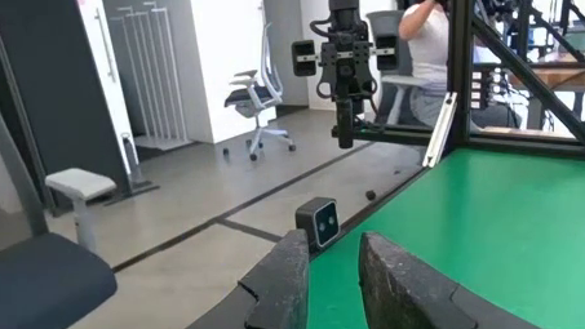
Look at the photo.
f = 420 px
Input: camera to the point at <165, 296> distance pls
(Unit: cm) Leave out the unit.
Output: 182.2
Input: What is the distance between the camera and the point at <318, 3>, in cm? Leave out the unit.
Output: 378.2
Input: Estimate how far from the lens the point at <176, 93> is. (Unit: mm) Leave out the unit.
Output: 3888
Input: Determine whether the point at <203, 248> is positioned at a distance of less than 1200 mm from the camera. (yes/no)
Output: No
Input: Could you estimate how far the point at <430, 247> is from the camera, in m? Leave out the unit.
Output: 0.459
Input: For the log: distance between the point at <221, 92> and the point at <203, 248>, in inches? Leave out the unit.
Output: 75.9
